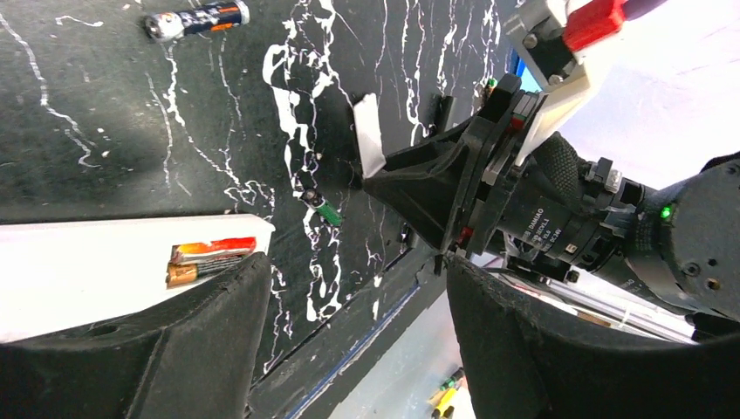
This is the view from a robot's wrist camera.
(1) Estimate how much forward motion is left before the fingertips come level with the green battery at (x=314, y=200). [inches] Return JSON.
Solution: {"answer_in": 3}
